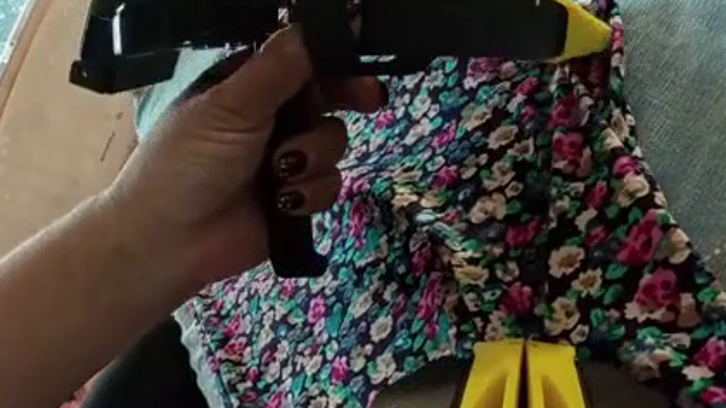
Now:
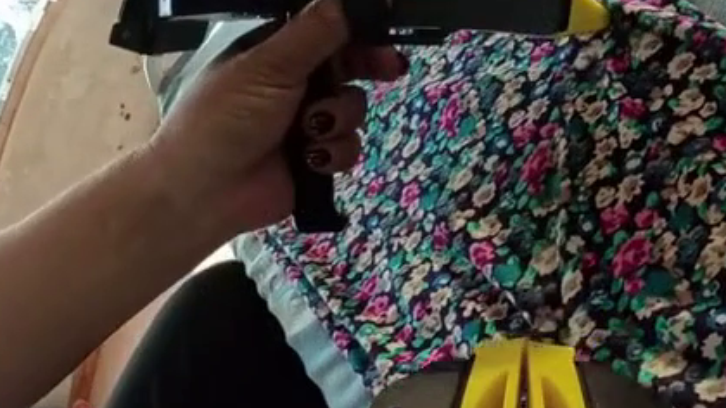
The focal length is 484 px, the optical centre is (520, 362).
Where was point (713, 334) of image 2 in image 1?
out of view
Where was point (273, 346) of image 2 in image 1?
out of view
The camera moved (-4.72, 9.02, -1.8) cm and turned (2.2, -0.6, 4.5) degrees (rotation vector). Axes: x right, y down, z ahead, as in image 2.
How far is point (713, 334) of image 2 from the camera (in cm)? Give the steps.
Same point in image 1: out of view, so can't triangulate
Depth by eye ≈ 17.8 cm
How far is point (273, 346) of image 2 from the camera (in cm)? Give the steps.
Same point in image 1: out of view, so can't triangulate
Depth by eye ≈ 33.9 cm
